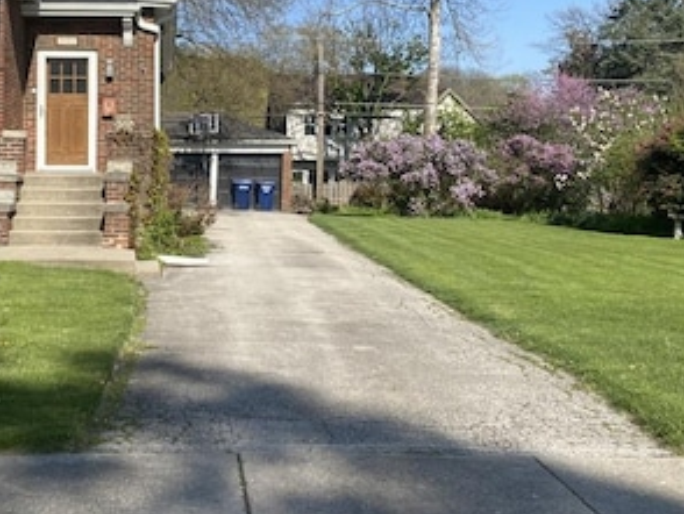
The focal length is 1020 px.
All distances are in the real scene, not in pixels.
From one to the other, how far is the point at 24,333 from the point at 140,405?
201cm

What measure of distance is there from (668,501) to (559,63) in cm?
5621

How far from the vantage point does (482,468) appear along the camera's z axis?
533cm

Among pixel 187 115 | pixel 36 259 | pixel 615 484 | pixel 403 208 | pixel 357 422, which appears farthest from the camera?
pixel 187 115

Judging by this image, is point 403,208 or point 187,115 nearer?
point 403,208

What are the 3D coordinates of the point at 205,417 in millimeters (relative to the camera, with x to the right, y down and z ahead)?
(-801, 934, 6027)

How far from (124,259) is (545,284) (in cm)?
525

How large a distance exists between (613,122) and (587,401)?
91.6 ft

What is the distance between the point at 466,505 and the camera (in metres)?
4.77

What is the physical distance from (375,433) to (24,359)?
2557 mm

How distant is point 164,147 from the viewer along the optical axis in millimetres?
17178

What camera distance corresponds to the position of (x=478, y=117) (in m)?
42.3

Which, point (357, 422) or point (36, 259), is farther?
point (36, 259)

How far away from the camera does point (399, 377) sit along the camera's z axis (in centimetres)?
735

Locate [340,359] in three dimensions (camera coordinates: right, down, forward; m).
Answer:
(-0.02, 0.77, 7.93)

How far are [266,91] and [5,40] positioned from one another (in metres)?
41.8

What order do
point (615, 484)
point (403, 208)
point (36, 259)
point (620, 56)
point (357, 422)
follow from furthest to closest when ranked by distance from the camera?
1. point (620, 56)
2. point (403, 208)
3. point (36, 259)
4. point (357, 422)
5. point (615, 484)

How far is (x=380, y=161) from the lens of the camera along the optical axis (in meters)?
34.4

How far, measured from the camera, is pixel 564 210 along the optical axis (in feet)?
109

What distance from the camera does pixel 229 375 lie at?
7147 millimetres

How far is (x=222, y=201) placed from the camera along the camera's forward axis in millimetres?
42064

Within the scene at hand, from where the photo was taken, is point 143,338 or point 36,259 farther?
point 36,259

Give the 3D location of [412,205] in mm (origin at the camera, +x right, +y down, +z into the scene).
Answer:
(2238, -1685, 33561)
